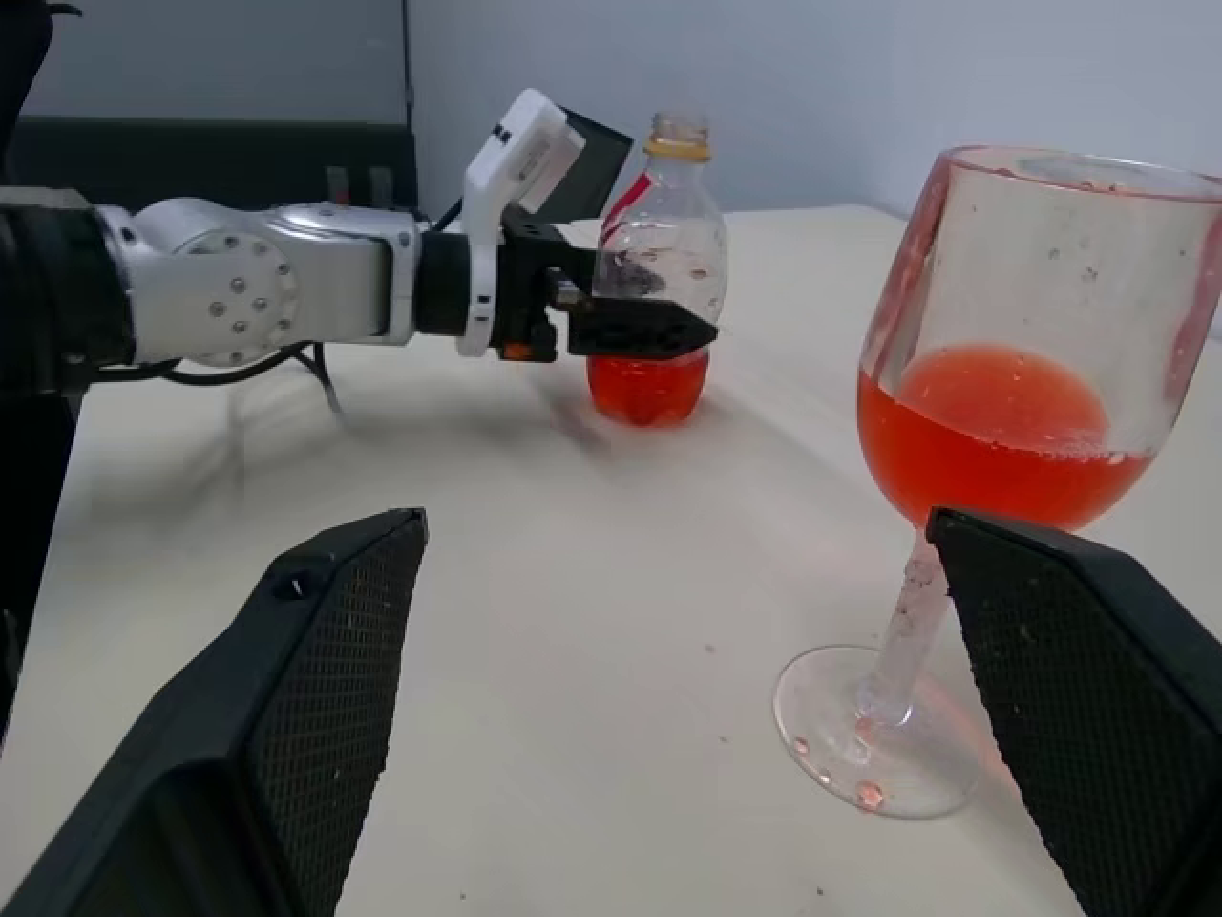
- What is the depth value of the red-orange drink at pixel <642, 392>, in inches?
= 15.2
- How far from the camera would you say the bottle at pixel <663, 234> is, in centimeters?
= 34.4
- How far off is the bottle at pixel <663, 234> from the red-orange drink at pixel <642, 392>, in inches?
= 3.2
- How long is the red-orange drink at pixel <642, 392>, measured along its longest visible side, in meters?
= 0.058
